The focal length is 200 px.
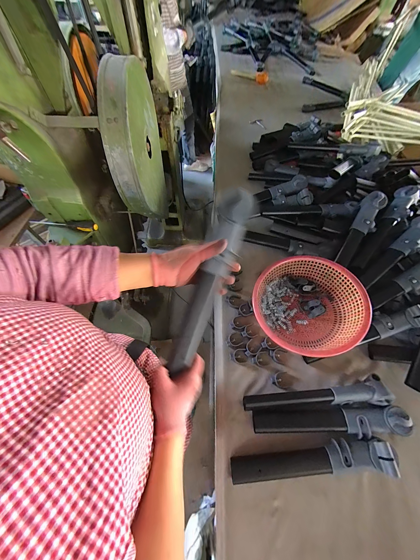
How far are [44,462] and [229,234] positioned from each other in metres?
0.352

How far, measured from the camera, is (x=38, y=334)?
8.27 inches

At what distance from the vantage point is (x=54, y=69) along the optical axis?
0.455 meters

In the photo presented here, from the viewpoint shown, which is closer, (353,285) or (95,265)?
(95,265)

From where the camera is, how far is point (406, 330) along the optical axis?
2.015 feet

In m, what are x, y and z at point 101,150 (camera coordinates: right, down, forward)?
(-0.369, -0.440, 0.686)

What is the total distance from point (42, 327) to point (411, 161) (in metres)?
1.597

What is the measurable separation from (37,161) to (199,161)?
6.018 feet

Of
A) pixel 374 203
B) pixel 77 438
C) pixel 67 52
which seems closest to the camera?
pixel 77 438

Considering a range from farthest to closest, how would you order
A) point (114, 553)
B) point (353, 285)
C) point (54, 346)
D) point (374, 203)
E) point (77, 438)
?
point (374, 203), point (353, 285), point (54, 346), point (77, 438), point (114, 553)

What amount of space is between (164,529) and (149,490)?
0.146 feet

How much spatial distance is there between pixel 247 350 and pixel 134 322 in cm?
82.0

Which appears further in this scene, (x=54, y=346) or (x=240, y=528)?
(x=240, y=528)

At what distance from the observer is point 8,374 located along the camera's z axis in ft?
0.560

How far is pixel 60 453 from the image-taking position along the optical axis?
0.517 ft

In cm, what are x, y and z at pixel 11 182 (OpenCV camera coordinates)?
(-82.7, -40.7, 83.8)

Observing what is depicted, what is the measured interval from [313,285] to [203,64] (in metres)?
2.430

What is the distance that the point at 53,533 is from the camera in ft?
0.428

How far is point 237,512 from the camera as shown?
447 mm

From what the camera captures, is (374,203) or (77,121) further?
(374,203)

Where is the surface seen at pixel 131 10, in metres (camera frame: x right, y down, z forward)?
(-0.261, -0.898, 0.673)

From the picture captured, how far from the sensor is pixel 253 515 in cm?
44.6

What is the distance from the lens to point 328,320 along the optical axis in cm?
63.1
